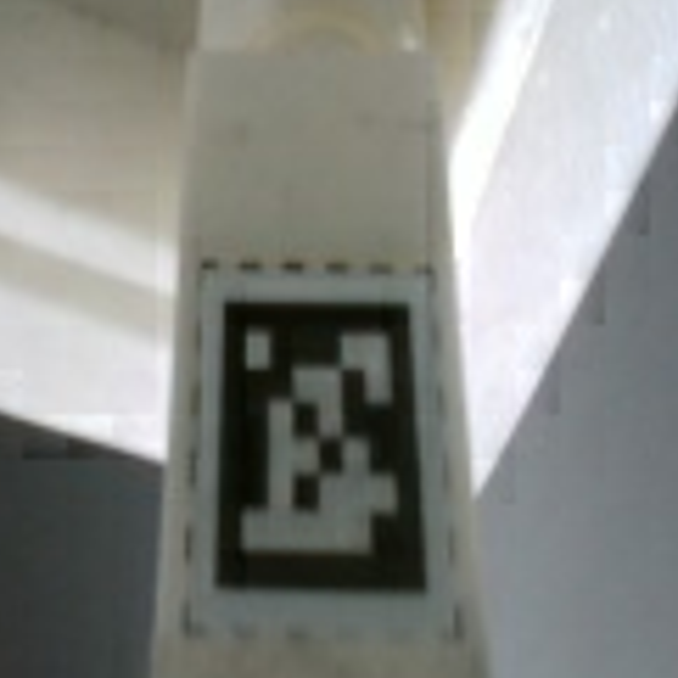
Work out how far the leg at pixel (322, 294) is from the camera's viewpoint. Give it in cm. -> about 8.7 cm
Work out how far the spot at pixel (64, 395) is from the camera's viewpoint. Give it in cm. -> about 14.9 cm
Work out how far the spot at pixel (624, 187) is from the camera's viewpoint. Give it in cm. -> about 13.1 cm
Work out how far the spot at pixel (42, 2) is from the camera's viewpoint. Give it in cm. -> about 14.6 cm
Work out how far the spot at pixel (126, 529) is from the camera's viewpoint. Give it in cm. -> about 22.4 cm
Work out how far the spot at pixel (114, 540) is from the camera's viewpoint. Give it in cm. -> about 22.6 cm
